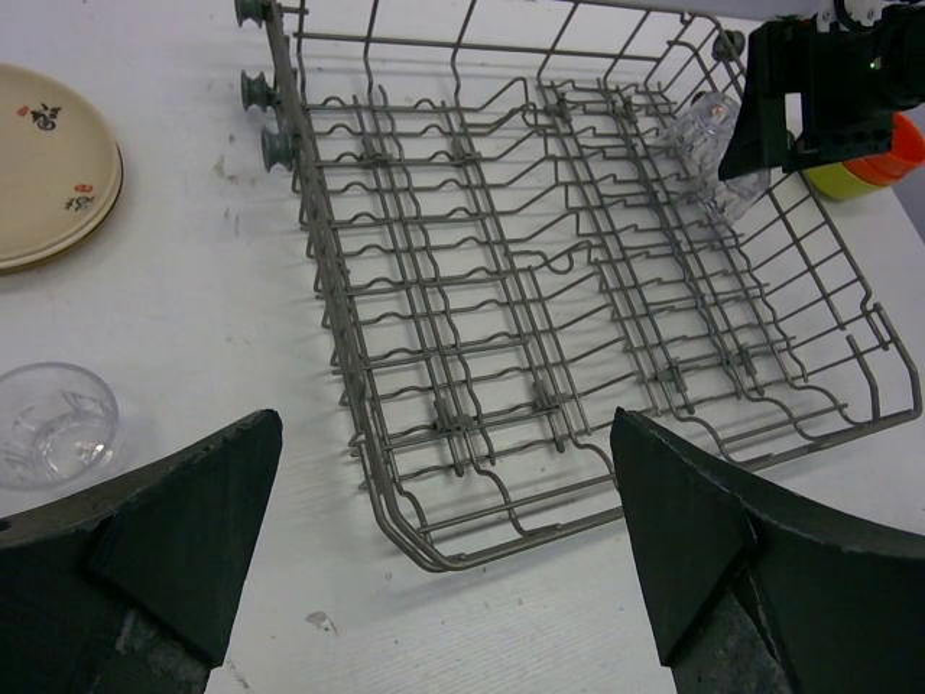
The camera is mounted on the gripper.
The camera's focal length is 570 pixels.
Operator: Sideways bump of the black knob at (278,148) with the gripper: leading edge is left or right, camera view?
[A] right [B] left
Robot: B
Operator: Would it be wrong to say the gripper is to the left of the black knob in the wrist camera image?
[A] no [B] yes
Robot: B
